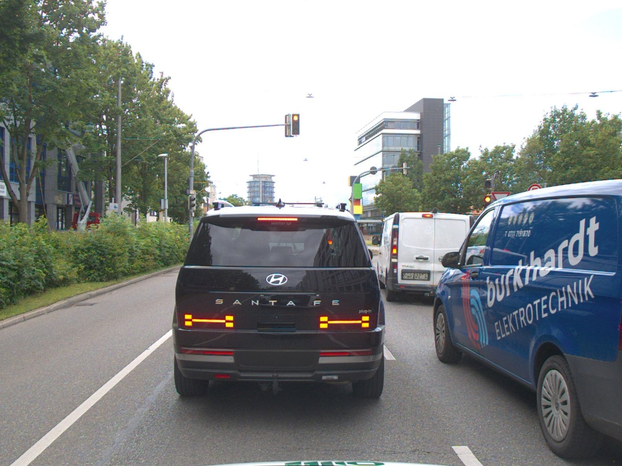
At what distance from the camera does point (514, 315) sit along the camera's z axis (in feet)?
17.5

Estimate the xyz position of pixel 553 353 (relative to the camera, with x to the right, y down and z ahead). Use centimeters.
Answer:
(178, 84, 463)

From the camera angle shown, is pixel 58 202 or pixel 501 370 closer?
pixel 501 370

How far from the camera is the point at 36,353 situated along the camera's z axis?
8136mm

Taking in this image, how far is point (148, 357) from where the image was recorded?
7.64m

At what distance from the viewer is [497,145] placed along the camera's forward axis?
5996 cm

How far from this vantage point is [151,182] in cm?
4987

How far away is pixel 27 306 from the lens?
1250cm

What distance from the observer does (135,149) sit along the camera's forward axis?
1652 inches

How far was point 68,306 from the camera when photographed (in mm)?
13511

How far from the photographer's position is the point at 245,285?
4.95 metres

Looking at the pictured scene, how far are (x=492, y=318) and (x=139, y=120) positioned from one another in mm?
41281

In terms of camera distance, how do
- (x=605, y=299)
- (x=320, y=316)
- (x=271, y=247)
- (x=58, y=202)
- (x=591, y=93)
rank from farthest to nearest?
1. (x=58, y=202)
2. (x=591, y=93)
3. (x=271, y=247)
4. (x=320, y=316)
5. (x=605, y=299)

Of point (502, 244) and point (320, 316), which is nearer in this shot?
point (320, 316)

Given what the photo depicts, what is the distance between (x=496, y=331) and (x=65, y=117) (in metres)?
25.8

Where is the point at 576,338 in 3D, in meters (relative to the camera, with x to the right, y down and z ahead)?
(1.76, 0.67, 4.19)

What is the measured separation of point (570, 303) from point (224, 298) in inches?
98.8

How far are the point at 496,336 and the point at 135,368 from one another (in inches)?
153

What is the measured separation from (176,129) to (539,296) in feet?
151

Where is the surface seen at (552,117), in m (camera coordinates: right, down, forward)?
(24.49, -11.18, 64.01)

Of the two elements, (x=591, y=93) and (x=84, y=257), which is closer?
(x=84, y=257)

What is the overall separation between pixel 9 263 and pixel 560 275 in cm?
1049

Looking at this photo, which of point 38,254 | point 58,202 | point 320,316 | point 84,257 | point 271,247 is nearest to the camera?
point 320,316
